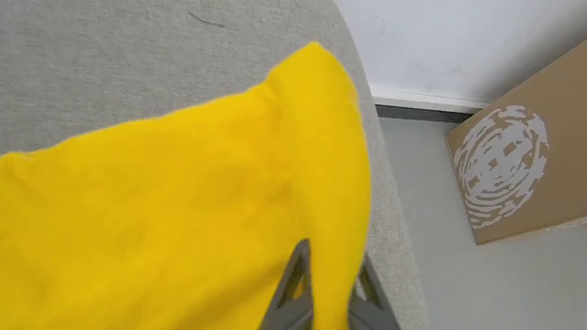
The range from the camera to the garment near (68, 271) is 13.9 cm.
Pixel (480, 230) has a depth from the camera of 66.8 cm.
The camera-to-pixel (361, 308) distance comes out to 7.4 cm.
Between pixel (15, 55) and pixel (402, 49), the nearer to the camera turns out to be pixel (15, 55).
